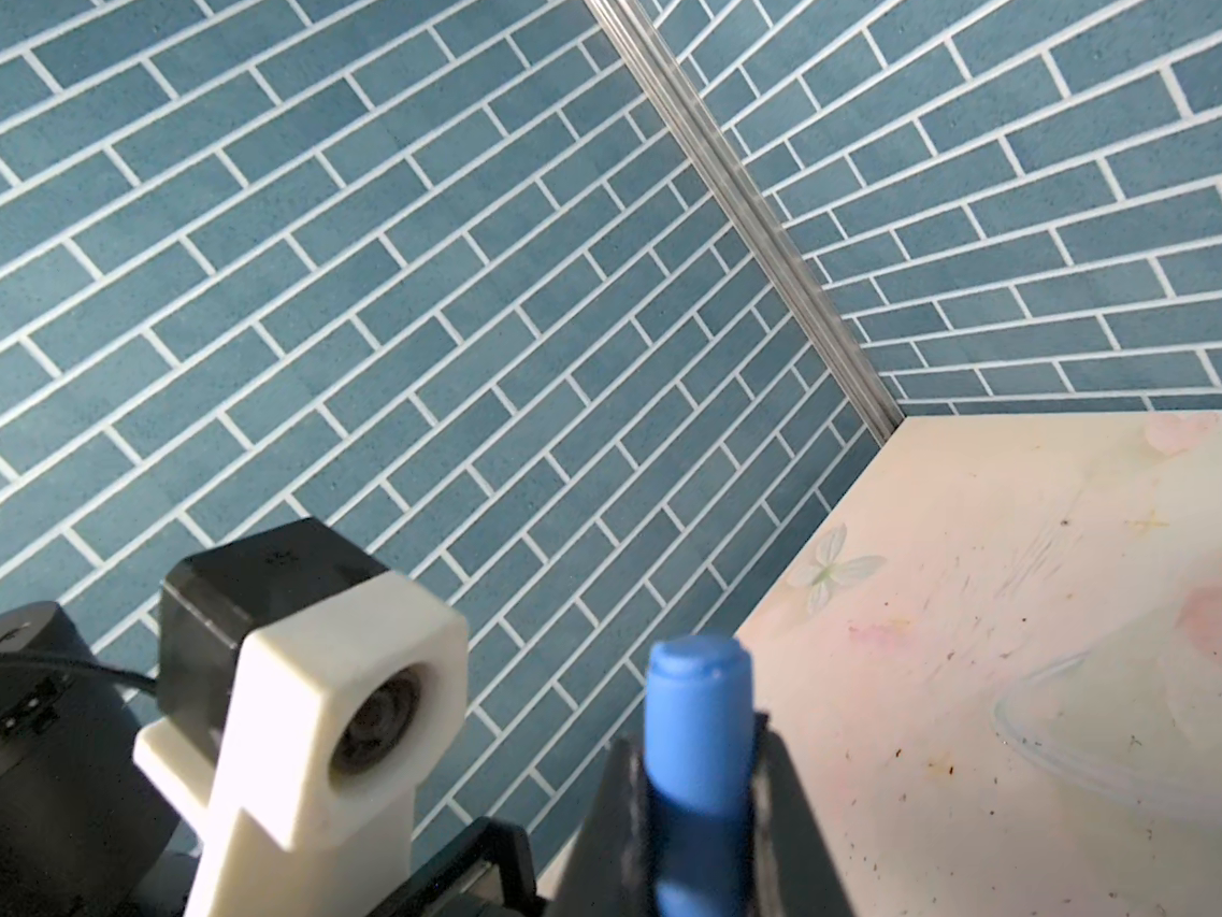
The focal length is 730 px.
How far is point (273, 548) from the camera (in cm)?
13.3
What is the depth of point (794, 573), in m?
0.749
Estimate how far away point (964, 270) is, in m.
0.671
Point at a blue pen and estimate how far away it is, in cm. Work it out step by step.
Position in the image: (703, 695)
Opposite edges: (652, 803), (749, 803)
Span in pixels = 749 - 652 = 97 px
True span ≈ 1.1 cm
Distance = focal length · true span / span in pixels = 730 · 1.1 / 97 = 8.3 cm
